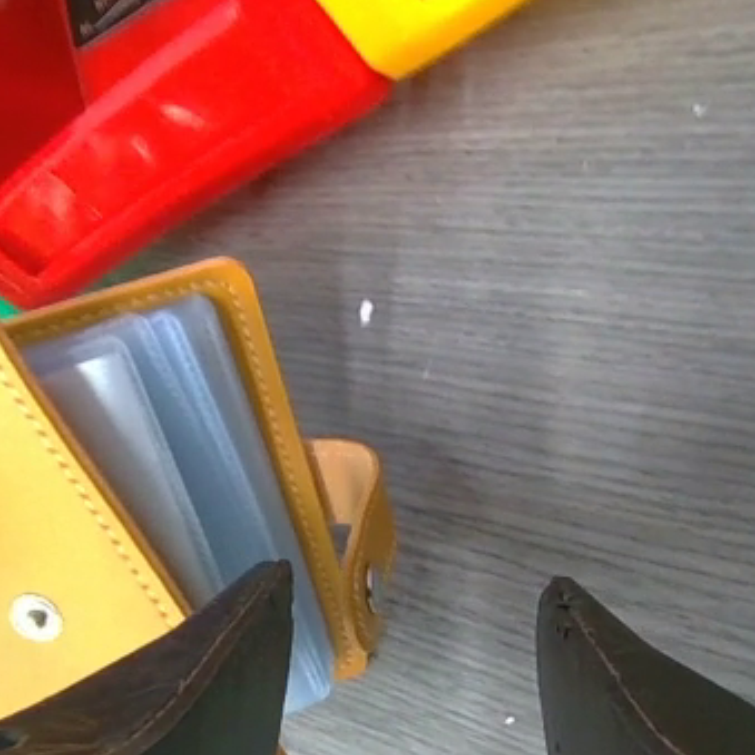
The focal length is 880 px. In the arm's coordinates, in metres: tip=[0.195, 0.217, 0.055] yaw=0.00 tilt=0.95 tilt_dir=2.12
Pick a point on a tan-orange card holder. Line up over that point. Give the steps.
Tan-orange card holder: at (1, 515)
Going straight down, the gripper lands at: (528, 557)
Offset right in the image ≈ -0.047 m
Offset up in the image ≈ 0.014 m
Image right, in the arm's axes = (cos(yaw), sin(yaw)) = (cos(0.00), sin(0.00)) = (1.000, 0.000)
Image up, in the arm's axes = (-sin(yaw), cos(yaw)) = (0.000, 1.000)
Move = offset right × image right + offset up × image up = -0.047 × (1.000, 0.000) + 0.014 × (0.000, 1.000) = (-0.047, 0.014) m
Goal = tip + move = (0.195, 0.217) + (-0.047, 0.014) = (0.148, 0.231) m
Distance to move = √((-0.047)² + 0.014²) = 0.049 m
Lined up already (within 0.02 m)? 0.049 ≥ 0.02, so no
